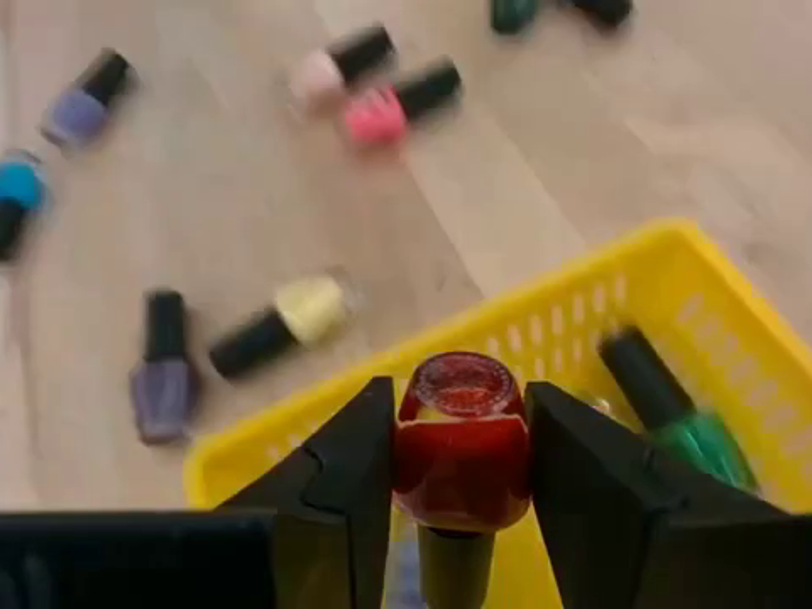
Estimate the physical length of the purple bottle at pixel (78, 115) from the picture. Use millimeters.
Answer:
Roughly 62 mm.
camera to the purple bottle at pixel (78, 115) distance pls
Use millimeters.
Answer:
Roughly 288 mm.
